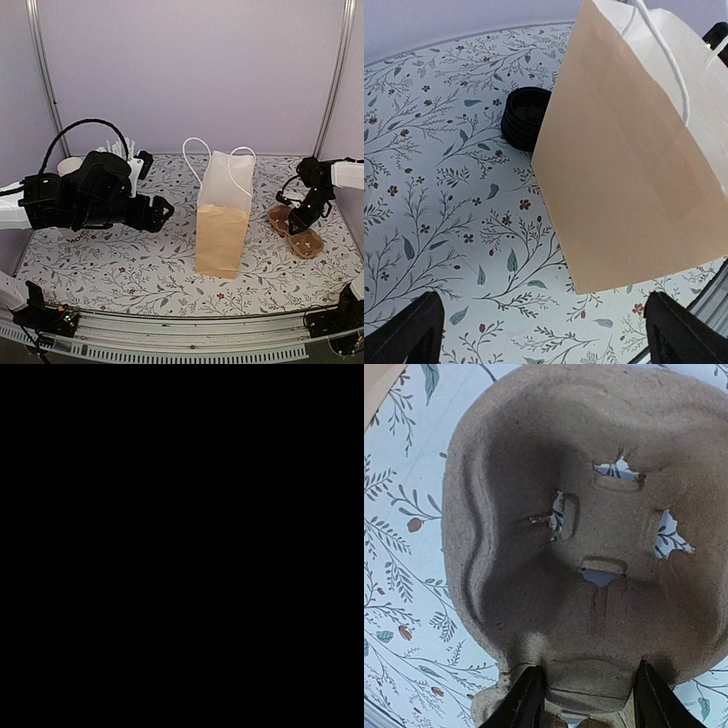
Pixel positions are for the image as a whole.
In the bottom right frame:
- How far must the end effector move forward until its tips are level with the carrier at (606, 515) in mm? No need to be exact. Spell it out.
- Thirty-eight millimetres.
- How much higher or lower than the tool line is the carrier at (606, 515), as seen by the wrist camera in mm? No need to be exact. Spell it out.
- Up fifty-three millimetres.
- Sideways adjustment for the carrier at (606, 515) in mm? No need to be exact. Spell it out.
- Right eight millimetres.
